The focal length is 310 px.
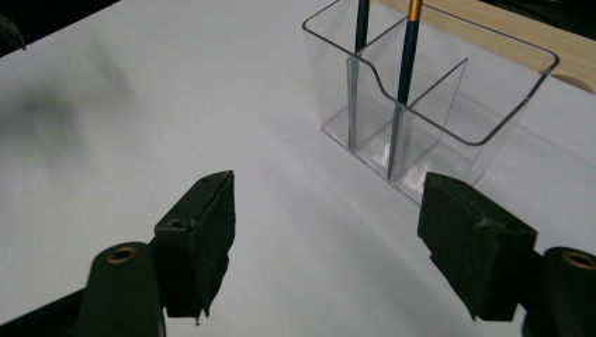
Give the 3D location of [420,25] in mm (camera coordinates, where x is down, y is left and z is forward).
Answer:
(-92, -80, 196)

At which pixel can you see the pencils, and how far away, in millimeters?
(360,27), 212 millimeters

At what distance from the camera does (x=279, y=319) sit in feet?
0.65

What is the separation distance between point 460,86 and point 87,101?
394 millimetres

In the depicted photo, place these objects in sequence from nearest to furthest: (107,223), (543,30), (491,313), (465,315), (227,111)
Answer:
(491,313), (465,315), (107,223), (227,111), (543,30)

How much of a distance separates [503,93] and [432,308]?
13.7 centimetres

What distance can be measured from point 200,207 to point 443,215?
0.213 ft

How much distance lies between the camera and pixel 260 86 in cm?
32.3

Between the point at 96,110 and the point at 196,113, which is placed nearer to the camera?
the point at 196,113

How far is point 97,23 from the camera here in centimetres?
46.7

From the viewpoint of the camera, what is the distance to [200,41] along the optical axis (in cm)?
39.1

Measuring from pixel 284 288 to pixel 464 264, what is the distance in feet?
0.50

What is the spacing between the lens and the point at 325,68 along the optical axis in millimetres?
203

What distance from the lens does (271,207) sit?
24.2cm

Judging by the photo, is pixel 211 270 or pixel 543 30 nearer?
pixel 211 270

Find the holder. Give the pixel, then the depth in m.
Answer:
(492,106), 0.195 m

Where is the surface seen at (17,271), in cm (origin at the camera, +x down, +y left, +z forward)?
(8.6, 23.4, 25.3)

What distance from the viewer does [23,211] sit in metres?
0.29

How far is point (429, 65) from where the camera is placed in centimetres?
21.5
